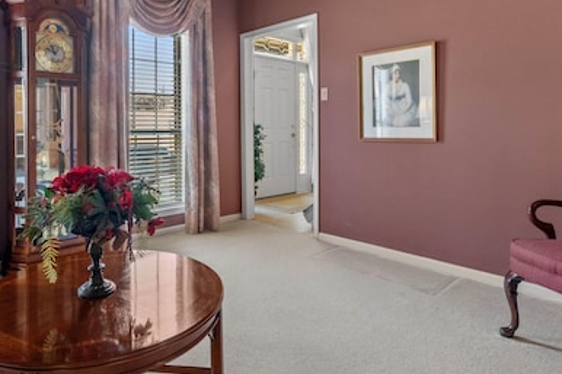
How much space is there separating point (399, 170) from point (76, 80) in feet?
8.83

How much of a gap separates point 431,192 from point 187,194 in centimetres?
222

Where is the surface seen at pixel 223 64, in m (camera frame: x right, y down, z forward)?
(-0.66, -1.38, 4.30)

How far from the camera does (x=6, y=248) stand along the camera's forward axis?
110 inches

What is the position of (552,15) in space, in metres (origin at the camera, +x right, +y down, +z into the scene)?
(1.66, -1.09, 2.66)

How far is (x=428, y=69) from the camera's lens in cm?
317

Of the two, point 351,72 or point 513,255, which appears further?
point 351,72

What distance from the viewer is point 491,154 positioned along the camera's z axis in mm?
3015

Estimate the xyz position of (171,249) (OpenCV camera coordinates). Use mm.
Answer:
(-1003, 551, 3540)

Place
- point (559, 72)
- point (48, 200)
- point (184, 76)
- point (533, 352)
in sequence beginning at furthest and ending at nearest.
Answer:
point (184, 76)
point (559, 72)
point (533, 352)
point (48, 200)

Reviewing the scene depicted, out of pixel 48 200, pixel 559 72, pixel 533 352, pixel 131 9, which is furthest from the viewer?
pixel 131 9

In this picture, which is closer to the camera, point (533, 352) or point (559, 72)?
point (533, 352)

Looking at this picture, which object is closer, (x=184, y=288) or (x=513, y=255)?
(x=184, y=288)

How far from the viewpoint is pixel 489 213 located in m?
3.07

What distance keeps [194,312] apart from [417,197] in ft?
8.00

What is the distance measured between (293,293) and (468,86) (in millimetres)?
1925

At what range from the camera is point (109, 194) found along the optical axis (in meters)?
1.38

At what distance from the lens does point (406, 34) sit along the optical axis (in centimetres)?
325

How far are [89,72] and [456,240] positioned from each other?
316 cm

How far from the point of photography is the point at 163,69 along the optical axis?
3.86m

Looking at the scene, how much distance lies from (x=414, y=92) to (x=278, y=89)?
3.16 metres

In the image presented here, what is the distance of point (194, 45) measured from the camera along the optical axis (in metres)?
3.87

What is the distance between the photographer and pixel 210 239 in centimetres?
391
